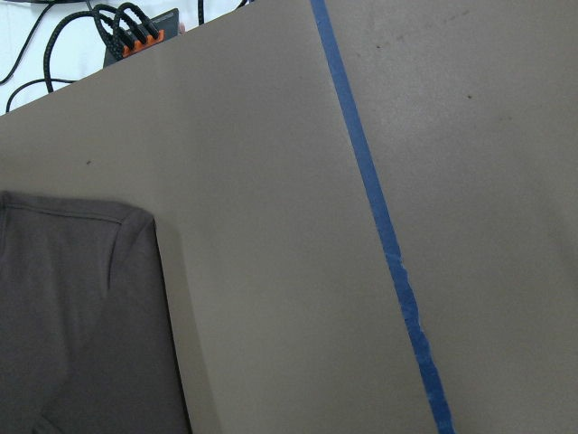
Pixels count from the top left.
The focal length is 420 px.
How much distance separates the camera from the spot at column 25, row 224 in cm? A rough figure will do. Say it as you would aloud. thirty-five centimetres
Along the viewing direction, how far away is the spot at column 358, row 413 in cm? A rough figure will do. Say it as you would aloud. twenty-six centimetres
How far into the scene is the spot at column 138, row 231, counting from the camera in cm? A rough figure will do. Say it as you would aloud. thirty-two centimetres
